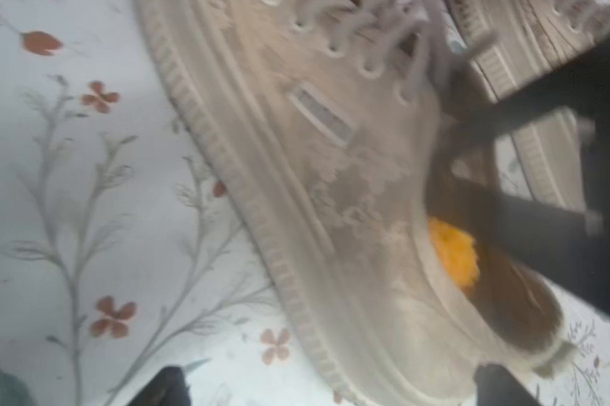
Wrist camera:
1. My fingers vs the shoe near [291, 43]: how far apart, left to right?
left: 1.8 cm
2. How far is the shoe near [291, 43] beyond where the jaws currently end, along the gripper axis?
8.2 cm
3. Estimate the vertical offset, in the gripper frame, from the end-effector axis to the shoe near [291, 43].
up: 5.5 cm
